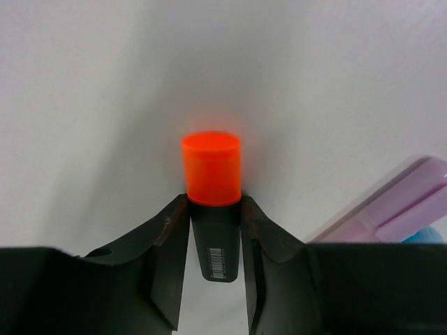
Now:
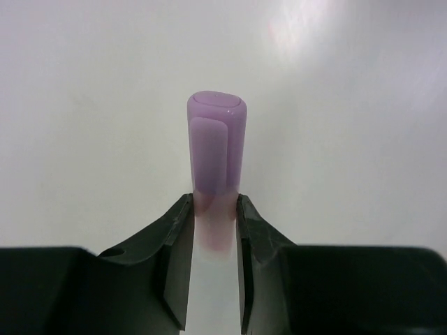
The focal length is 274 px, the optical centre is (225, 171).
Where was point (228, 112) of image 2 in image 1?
moved
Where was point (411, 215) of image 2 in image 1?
out of view
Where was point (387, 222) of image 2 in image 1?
out of view
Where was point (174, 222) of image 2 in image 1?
on the gripper
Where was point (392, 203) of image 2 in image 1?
out of view
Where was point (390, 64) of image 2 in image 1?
out of view
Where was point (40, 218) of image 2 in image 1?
out of view
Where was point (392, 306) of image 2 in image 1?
on the gripper
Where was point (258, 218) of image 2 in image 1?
on the gripper
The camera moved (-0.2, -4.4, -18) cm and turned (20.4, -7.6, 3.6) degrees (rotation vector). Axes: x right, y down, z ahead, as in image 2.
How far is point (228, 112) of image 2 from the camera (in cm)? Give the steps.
Match in image 1: it moved, so can't triangulate
Depth by eye: about 10.5 cm
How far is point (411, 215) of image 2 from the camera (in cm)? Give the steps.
Match in image 1: out of view, so can't triangulate
Depth by eye: about 26.7 cm
